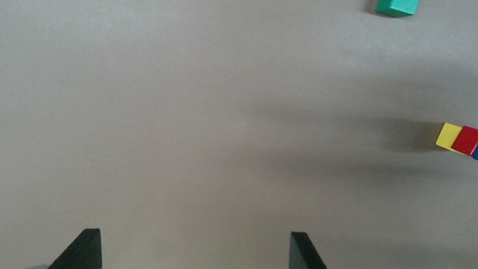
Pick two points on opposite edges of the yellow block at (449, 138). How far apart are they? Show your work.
True span ≈ 5.0 cm
Edge pixels: (446, 149), (454, 125)
Apparent span = √((454 − 446)² + (149 − 125)²) = 25 px
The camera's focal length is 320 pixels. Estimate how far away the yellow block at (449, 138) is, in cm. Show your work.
Distance from the camera = focal length × true span / apparent span = 320 × 5.0 / 25 = 64.0 cm
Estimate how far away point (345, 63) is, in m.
0.63
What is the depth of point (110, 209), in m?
0.70
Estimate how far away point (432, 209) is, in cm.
71.6
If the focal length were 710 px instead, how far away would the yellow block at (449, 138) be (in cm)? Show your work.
Distance from the camera = focal length × true span / apparent span = 710 × 5.0 / 25 = 142.0 cm
